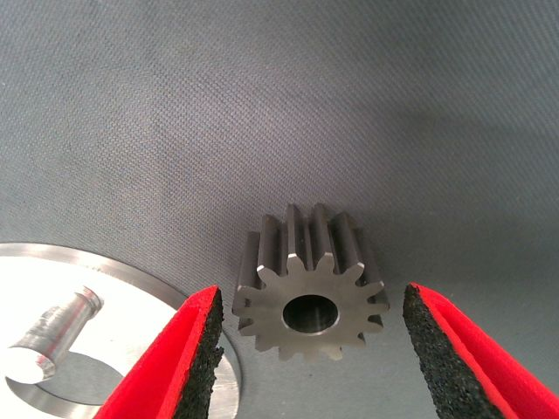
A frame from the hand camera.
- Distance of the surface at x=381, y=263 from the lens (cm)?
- 11.5 cm
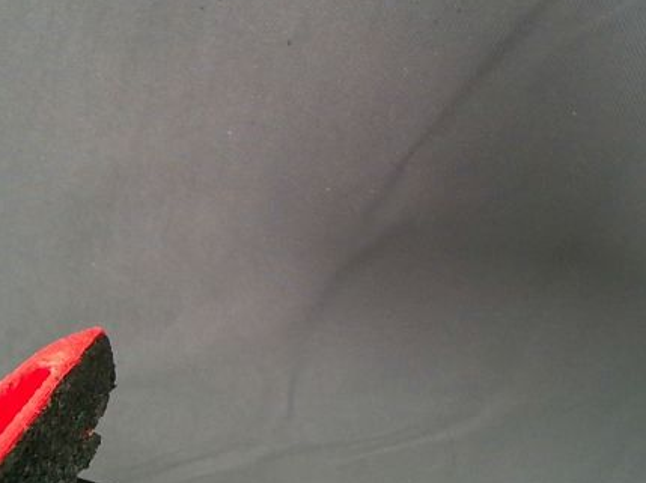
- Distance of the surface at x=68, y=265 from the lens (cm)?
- 23.3 cm
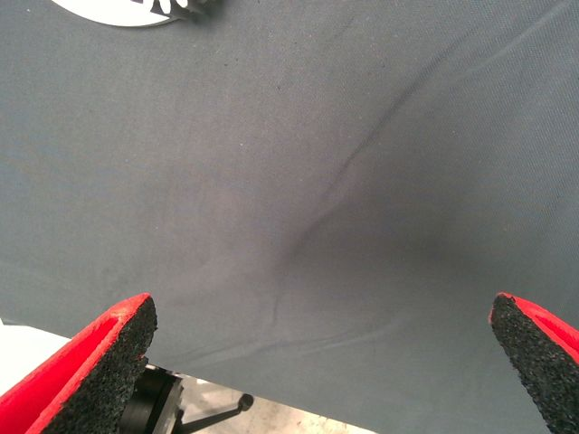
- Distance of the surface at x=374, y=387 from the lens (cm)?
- 27.2 cm
